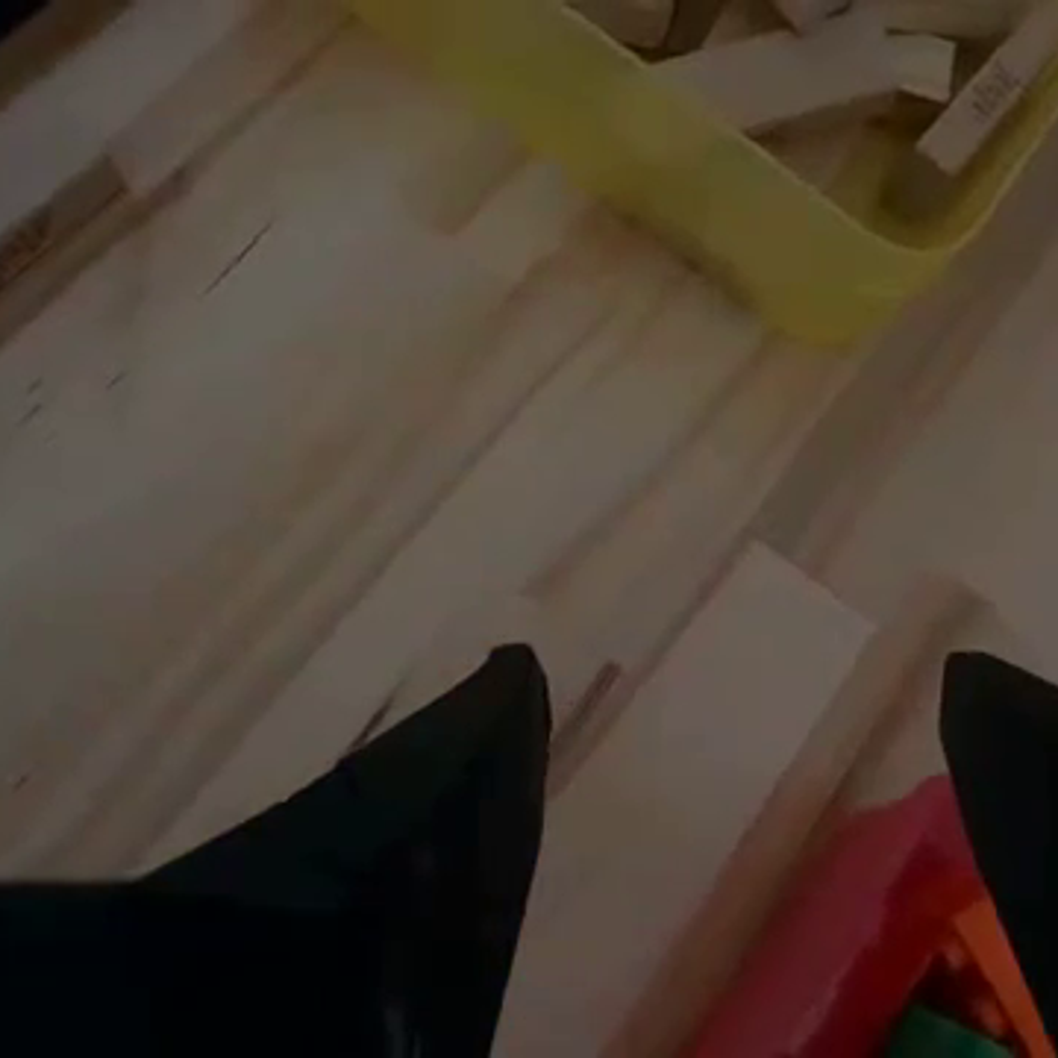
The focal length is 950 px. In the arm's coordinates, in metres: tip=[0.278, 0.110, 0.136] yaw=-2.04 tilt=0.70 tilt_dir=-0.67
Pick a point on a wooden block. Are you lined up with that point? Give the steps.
Wooden block: pixel (656, 806)
Where the gripper would land, going straight down: (625, 791)
Offset right in the picture: about 0.009 m
Offset up in the picture: about -0.004 m
Picture right, in the arm's axes = (cos(yaw), sin(yaw)) = (cos(-2.04), sin(-2.04)) = (-0.452, -0.892)
Picture up, in the arm's axes = (-sin(yaw), cos(yaw)) = (0.892, -0.452)
Move = offset right * picture right + offset up * picture up = 0.009 * (-0.452, -0.892) + (-0.004) * (0.892, -0.452) = (-0.008, -0.006) m
Target = tip + move = (0.278, 0.110) + (-0.008, -0.006) = (0.270, 0.104) m
Distance to move = sqrt((-0.008)^2 + (-0.006)^2) = 0.010 m
Lined up (within 0.02 m)? 0.010 < 0.02, so yes
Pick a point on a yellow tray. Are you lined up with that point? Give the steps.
Yellow tray: pixel (827, 268)
Where the gripper would land, going straight down: (625, 791)
Offset right in the picture: about 0.043 m
Offset up in the picture: about 0.123 m
Picture right, in the arm's axes = (cos(yaw), sin(yaw)) = (cos(-2.04), sin(-2.04)) = (-0.452, -0.892)
Picture up, in the arm's axes = (-sin(yaw), cos(yaw)) = (0.892, -0.452)
Move = offset right * picture right + offset up * picture up = 0.043 * (-0.452, -0.892) + 0.123 * (0.892, -0.452) = (0.090, -0.094) m
Target = tip + move = (0.278, 0.110) + (0.090, -0.094) = (0.368, 0.016) m
Distance to move = sqrt(0.090^2 + (-0.094)^2) = 0.130 m
Lined up (within 0.02 m)? 0.130 >= 0.02, so no
